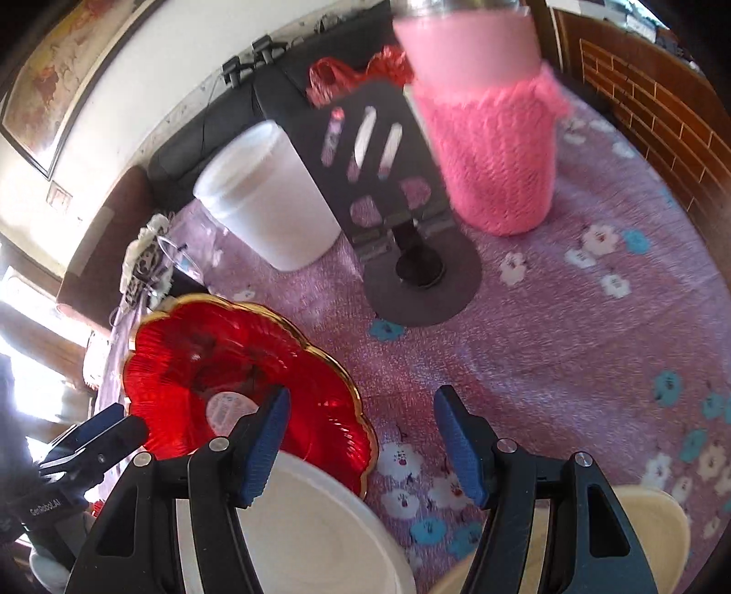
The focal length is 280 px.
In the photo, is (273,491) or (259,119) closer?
(273,491)

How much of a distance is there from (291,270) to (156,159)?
61.72 inches

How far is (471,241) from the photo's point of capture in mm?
179

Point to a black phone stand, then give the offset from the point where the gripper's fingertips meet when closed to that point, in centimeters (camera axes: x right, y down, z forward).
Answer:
(411, 256), offset (3.4, -7.7, 6.0)

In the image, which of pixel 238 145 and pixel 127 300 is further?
pixel 127 300

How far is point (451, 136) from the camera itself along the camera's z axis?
0.11 m

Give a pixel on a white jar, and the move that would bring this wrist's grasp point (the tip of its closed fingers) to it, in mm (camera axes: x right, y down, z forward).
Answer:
[270,201], offset (-62, -114, 44)

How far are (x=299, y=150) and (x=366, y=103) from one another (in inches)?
1.52

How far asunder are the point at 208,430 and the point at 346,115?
197 mm

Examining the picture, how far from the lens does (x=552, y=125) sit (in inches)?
3.49

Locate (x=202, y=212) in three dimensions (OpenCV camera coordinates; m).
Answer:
(-0.272, -0.177, 0.404)

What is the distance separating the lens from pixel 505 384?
0.14 meters

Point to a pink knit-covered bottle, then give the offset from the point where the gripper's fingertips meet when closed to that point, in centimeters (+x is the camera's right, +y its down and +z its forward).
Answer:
[489,137], offset (5.8, -11.8, -2.9)

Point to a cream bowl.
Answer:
[654, 517]

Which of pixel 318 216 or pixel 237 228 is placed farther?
pixel 318 216

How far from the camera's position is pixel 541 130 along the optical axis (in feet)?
0.30

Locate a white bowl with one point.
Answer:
(320, 530)

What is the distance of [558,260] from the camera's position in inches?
5.65

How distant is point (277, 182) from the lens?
0.549 ft

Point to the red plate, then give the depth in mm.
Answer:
(219, 361), 141 mm

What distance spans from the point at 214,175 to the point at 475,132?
187mm

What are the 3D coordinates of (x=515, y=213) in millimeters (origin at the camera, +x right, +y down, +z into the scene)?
(93, -61, 142)

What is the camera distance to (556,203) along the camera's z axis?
0.16 meters
